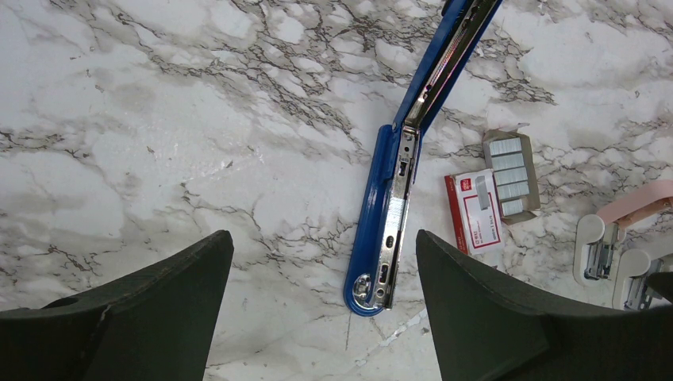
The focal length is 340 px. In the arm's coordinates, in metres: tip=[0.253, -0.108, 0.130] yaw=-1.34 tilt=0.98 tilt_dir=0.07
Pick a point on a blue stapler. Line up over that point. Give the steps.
Blue stapler: pixel (398, 172)
Spot straight below the gripper: (292, 232)
Error right in the image ≈ 0.075 m
Error up in the image ≈ 0.044 m
Image right, in the arm's axes = (cos(yaw), sin(yaw)) = (cos(-1.34), sin(-1.34)) = (0.229, -0.973)
Image up, in the arm's axes = (-sin(yaw), cos(yaw)) = (0.973, 0.229)
Move = error right × image right + error up × image up = 0.075 × (0.229, -0.973) + 0.044 × (0.973, 0.229) = (0.060, -0.063) m
New position = tip + move = (0.253, -0.108) + (0.060, -0.063) = (0.313, -0.171) m
Length of the move = √(0.060² + (-0.063)²) = 0.087 m
Lined up already (within 0.02 m)? 0.087 ≥ 0.02, so no
